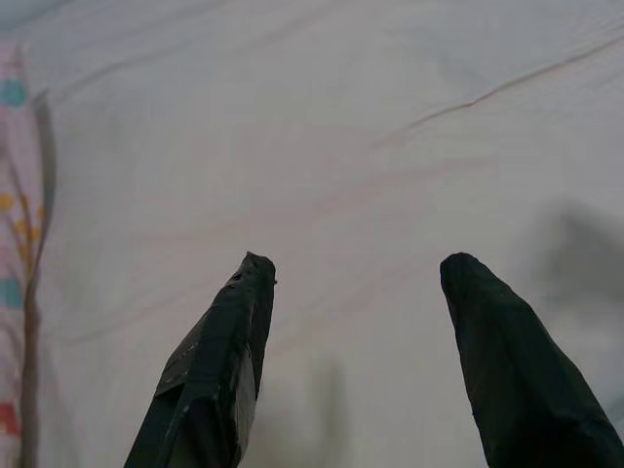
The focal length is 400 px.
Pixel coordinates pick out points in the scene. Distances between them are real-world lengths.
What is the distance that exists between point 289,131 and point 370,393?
27.3cm

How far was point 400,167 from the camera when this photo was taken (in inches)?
14.97

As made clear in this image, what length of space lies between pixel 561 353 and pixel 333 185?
32.5 cm

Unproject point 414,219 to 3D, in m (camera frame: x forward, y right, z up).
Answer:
(0.352, 0.087, 0.013)

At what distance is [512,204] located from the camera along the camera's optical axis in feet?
1.119

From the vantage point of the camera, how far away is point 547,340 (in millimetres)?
70

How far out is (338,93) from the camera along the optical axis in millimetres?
437

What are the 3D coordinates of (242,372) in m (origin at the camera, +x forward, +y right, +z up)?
(0.069, -0.013, -0.024)

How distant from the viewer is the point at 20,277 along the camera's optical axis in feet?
1.234

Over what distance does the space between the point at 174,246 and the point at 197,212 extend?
0.041 metres

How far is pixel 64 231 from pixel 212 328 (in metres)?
0.437

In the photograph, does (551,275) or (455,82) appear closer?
(551,275)

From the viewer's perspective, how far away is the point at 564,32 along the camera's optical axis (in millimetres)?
411

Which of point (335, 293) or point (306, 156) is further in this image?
point (306, 156)

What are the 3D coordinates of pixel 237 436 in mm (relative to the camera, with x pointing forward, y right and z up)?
(69, -14, -35)

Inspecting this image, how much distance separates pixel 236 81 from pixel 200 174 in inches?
5.35

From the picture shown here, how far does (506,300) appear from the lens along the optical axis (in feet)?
0.259

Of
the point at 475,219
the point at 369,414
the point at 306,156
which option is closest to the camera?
the point at 369,414

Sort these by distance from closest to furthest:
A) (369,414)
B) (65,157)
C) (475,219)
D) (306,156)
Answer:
(369,414) → (475,219) → (306,156) → (65,157)

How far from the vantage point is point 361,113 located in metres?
0.418

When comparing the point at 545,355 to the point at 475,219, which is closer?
the point at 545,355

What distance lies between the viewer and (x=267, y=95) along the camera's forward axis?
45.9cm

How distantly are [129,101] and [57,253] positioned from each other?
21.0 centimetres
